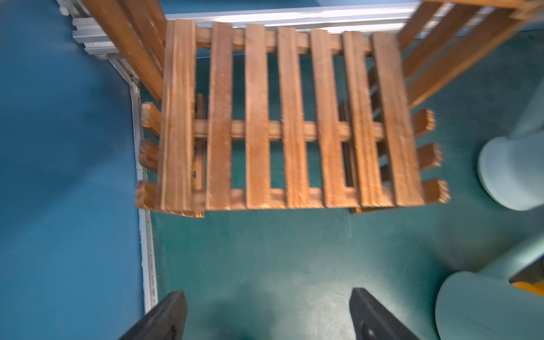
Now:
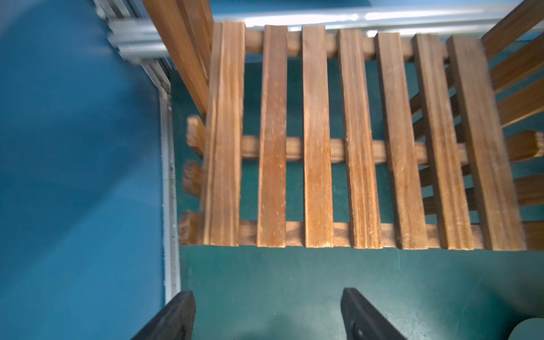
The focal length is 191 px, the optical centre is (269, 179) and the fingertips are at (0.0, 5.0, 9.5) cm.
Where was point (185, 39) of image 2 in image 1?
[131, 36]
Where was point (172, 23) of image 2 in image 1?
[114, 22]
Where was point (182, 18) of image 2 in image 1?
[127, 17]
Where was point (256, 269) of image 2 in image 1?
[223, 244]
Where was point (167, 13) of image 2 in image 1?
[108, 13]
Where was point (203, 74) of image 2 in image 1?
[156, 67]
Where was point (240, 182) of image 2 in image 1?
[191, 158]
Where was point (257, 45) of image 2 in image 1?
[206, 41]
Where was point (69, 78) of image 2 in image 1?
[36, 70]
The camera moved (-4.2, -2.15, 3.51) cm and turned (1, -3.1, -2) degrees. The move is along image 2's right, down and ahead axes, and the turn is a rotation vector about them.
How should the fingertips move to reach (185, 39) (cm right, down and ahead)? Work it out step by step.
In image 1: (131, 36)
Lens distortion: small
Corrected for the turn = (131, 36) rotated by (-1, 3.1, 2) degrees = (152, 42)
Disparity in x = 152 - 185 = -33 px
Pixels from centre = 152 - 269 = -117 px
Depth = (focal length * move right - pixels from centre * move ahead) / disparity = (191 * (-4.2) - (-117) * 3.51) / (-33) = (-802.2 - (-410.67)) / (-33) = -391.53 / (-33) = 11.9 cm
Right of the camera ~ -5.2 cm
Down from the camera ~ -8.3 cm
Offset = (right, down, depth) - fingertips = (-5.2, -8.3, 11.9) - (0.0, 5.0, 9.5) = (-5.2, -13.3, 2.4) cm
If I closed now, would that point be between the fingertips? no
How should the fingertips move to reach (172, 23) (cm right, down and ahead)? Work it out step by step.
In image 1: (114, 22)
Lens distortion: small
Corrected for the turn = (114, 22) rotated by (-1, 3.1, 2) degrees = (138, 29)
Disparity in x = 138 - 172 = -34 px
Pixels from centre = 138 - 269 = -131 px
Depth = (focal length * move right - pixels from centre * move ahead) / disparity = (191 * (-4.2) - (-131) * 3.51) / (-34) = (-802.2 - (-459.81)) / (-34) = -342.39 / (-34) = 10.1 cm
Right of the camera ~ -5.2 cm
Down from the camera ~ -7.8 cm
Offset = (right, down, depth) - fingertips = (-5.2, -7.8, 10.1) - (0.0, 5.0, 9.5) = (-5.2, -12.8, 0.6) cm
If I closed now, would that point be between the fingertips? no
